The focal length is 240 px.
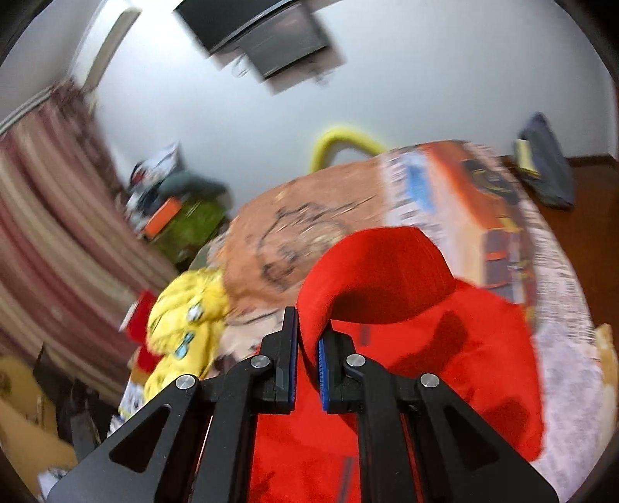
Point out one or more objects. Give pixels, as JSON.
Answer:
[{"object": "TV", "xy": [227, 17]}, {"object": "dark bag", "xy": [545, 170]}]

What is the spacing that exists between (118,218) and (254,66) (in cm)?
137.3

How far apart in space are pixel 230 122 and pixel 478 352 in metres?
1.47

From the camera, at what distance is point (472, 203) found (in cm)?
37.3

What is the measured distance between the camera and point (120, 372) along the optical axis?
3.558 feet

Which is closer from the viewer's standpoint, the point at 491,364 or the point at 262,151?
the point at 491,364

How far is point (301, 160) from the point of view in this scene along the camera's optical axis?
130.8cm

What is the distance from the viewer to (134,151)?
4.724ft

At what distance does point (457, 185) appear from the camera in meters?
0.40

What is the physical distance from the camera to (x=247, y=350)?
0.51 meters

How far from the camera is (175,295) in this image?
23.48 inches

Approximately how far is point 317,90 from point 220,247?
0.90m

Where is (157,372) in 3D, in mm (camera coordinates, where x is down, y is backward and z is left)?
(302, -485, 379)

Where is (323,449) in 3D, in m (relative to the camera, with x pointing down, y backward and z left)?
(0.240, -0.224, -0.027)

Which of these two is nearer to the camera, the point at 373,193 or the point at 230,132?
the point at 373,193

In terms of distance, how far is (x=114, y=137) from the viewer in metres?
1.35

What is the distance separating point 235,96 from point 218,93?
0.11 m

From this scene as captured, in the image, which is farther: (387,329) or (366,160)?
(366,160)
